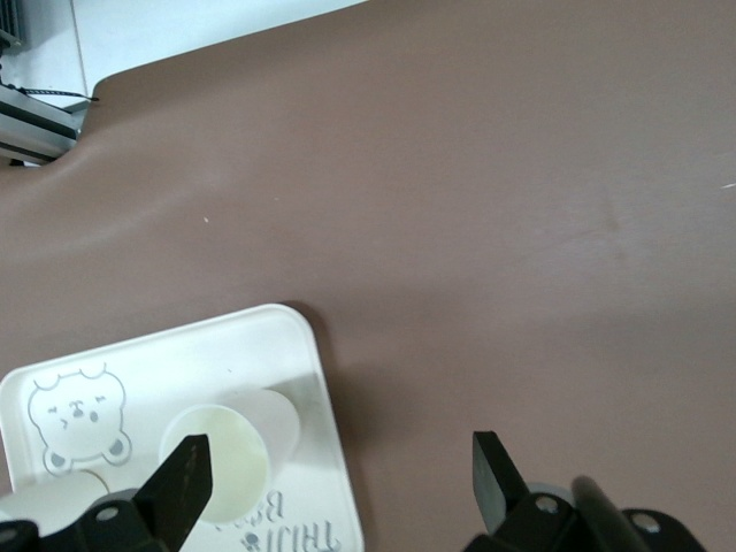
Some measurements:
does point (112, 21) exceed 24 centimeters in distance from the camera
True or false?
True.
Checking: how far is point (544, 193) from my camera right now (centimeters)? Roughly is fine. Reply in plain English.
The camera sees point (544, 193) at a depth of 32 centimeters.
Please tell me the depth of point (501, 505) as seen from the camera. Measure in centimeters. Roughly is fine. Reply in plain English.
In camera coordinates, point (501, 505) has a depth of 12 centimeters.
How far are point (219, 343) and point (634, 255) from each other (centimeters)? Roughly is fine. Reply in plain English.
The straight-line distance between point (219, 343) and point (634, 255) is 32 centimeters.
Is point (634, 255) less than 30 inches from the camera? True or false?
True.
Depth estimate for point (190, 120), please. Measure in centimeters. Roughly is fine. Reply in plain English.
Looking through the camera, point (190, 120) is about 37 centimeters away.
